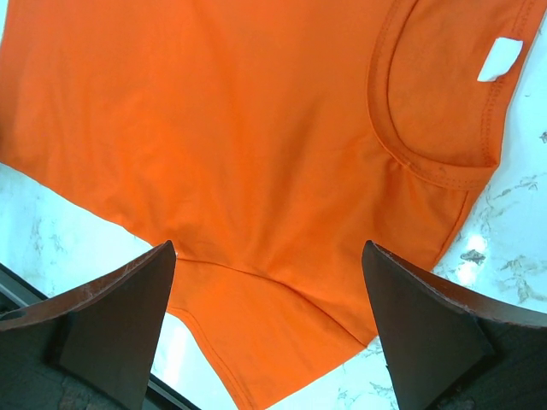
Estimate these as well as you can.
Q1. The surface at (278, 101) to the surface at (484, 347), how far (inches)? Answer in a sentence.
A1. The surface at (484, 347) lies at a distance from the surface at (278, 101) of about 9.2 inches.

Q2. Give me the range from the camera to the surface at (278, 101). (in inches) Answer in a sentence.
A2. From where the picture was taken, the surface at (278, 101) is about 10.5 inches away.

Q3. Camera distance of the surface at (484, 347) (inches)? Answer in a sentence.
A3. Along the camera's viewing axis, the surface at (484, 347) is 2.6 inches out.

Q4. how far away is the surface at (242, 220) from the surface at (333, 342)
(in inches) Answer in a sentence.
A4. Measured point to point, the surface at (333, 342) and the surface at (242, 220) are 4.8 inches apart.

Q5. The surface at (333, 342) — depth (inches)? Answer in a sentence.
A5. The photo places the surface at (333, 342) at a depth of 10.0 inches.

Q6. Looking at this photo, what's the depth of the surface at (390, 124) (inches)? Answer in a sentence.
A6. As far as I can tell, the surface at (390, 124) is 9.1 inches from the camera.

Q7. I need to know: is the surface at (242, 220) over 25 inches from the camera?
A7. nope

